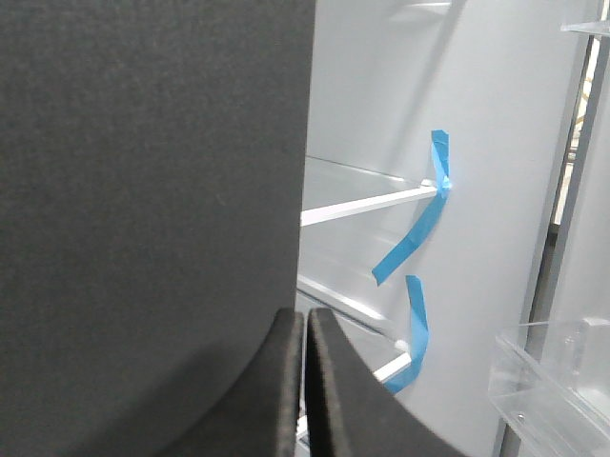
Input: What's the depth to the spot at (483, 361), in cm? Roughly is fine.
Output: 55 cm
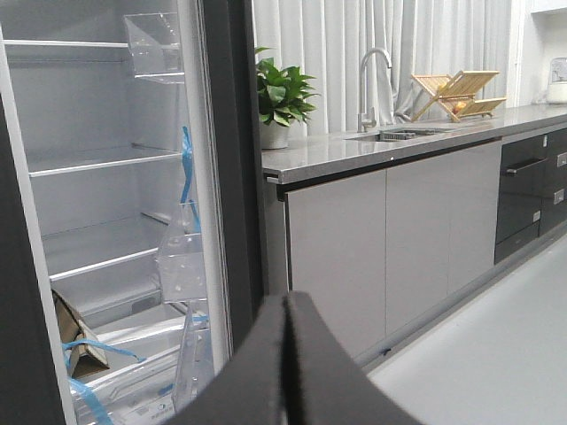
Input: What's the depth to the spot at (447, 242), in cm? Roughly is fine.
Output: 200 cm
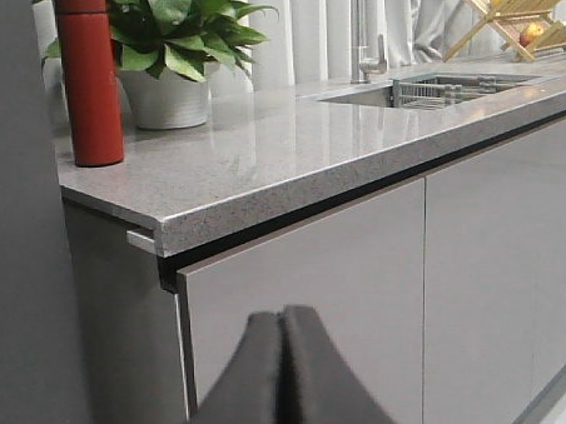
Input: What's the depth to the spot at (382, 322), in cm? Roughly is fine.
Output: 94 cm
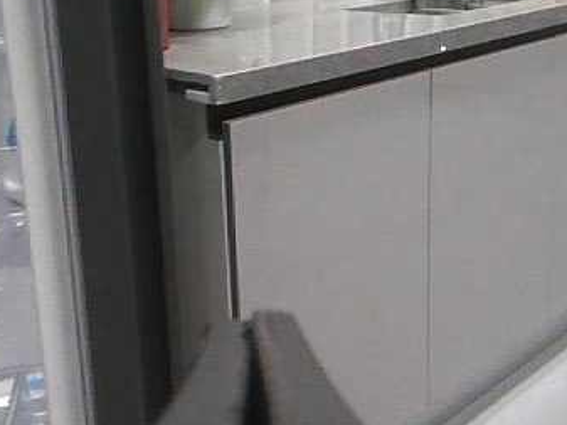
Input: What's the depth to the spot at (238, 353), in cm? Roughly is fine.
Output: 10 cm
